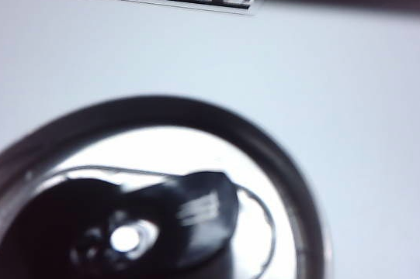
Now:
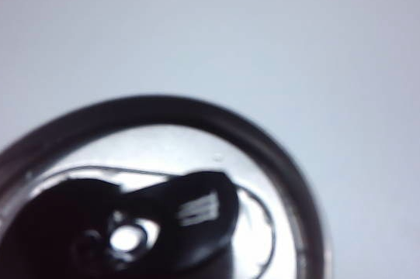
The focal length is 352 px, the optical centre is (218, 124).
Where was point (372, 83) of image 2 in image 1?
[386, 127]
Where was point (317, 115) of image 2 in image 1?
[335, 156]
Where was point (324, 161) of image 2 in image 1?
[342, 201]
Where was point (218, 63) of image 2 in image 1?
[244, 102]
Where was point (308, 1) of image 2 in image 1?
[327, 45]
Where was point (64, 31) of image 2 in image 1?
[103, 67]
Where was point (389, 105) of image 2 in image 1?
[402, 149]
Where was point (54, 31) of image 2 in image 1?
[95, 67]
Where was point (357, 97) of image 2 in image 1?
[373, 140]
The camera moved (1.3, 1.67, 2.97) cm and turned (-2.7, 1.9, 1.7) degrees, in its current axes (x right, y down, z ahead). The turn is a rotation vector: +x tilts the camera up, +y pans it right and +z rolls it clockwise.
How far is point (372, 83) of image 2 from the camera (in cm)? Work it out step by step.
Match in image 1: (386, 127)
Lens distortion: small
Without the rotation = (386, 127) rotated by (2.7, -1.9, -1.7) degrees = (372, 106)
Parallax in y = 106 − 83 = 23 px
Pixels from centre = 106 − 124 = -18 px
Depth = (focal length × move down − pixels from centre × move ahead) ÷ parallax = (352 × 1.67 − (-18) × 2.97) ÷ 23 = (587.84 − (-53.46)) ÷ 23 = 641.3 ÷ 23 = 27.9 cm
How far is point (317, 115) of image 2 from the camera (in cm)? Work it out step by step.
Match in image 1: (335, 156)
Lens distortion: small
Without the rotation = (335, 156) rotated by (2.7, -1.9, -1.7) degrees = (322, 136)
Parallax in y = 136 − 115 = 21 px
Pixels from centre = 136 − 124 = 12 px
Depth = (focal length × move down − pixels from centre × move ahead) ÷ parallax = (352 × 1.67 − 12 × 2.97) ÷ 21 = (587.84 − 35.64) ÷ 21 = 552.2 ÷ 21 = 26.3 cm
